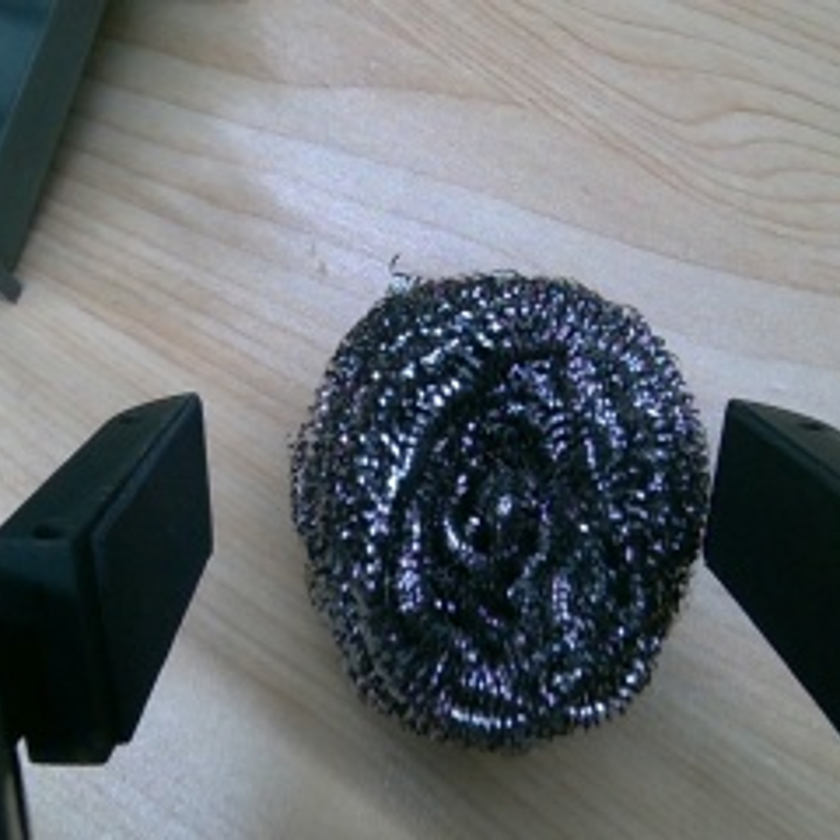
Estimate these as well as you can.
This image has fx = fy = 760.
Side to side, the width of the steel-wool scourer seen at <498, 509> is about 4.8 centimetres.
